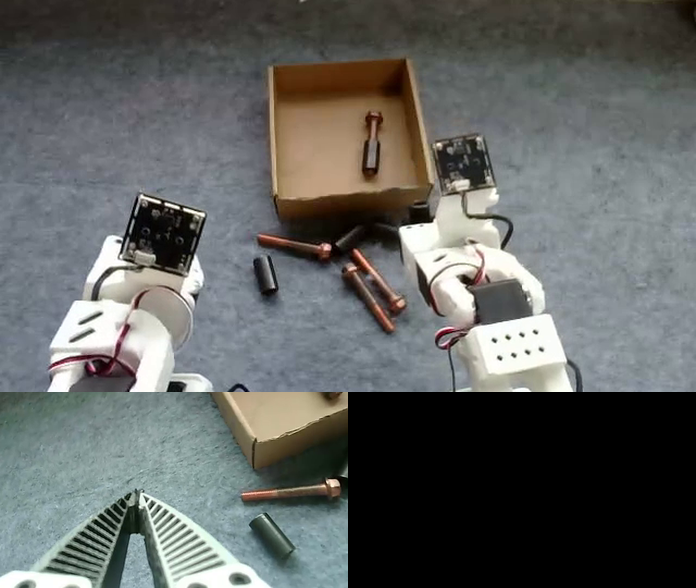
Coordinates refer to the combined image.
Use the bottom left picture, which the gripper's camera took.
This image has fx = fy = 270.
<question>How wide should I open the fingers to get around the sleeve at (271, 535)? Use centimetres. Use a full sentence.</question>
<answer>The span of the sleeve at (271, 535) from edge to edge is 1.6 centimetres.</answer>
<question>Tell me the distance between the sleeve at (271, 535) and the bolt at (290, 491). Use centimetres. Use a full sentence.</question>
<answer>A string stretched from the sleeve at (271, 535) to the bolt at (290, 491) would measure 4.2 centimetres.</answer>
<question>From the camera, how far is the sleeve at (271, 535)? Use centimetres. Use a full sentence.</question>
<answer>The sleeve at (271, 535) lies at roughly 21.0 centimetres from the camera.</answer>
